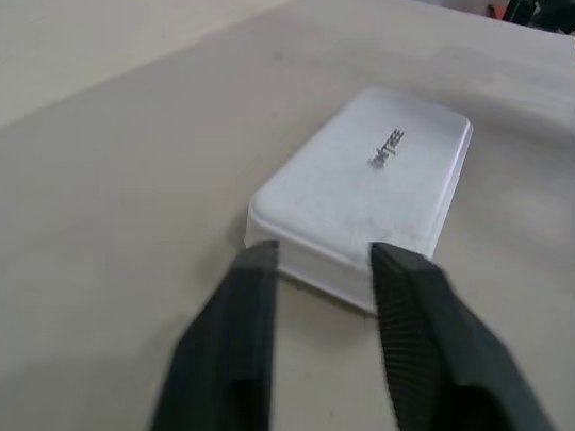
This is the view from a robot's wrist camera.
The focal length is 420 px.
[request] How far away does the spot at pixel (371, 214) sit from the point where this was shot?
Options: 11.5 inches | 6.6 inches
[reply] 6.6 inches
[request] depth from camera for the spot at pixel (342, 267)
Options: 5.9 inches | 10.1 inches
[reply] 5.9 inches
[request] Which would the camera see as farther away: the spot at pixel (261, 217) or the spot at pixel (403, 123)?
Options: the spot at pixel (403, 123) | the spot at pixel (261, 217)
[reply] the spot at pixel (403, 123)
[request] Compute the depth of the spot at pixel (445, 300) in camera coordinates.
Options: 8.3 inches | 4.8 inches | 2.7 inches
[reply] 2.7 inches
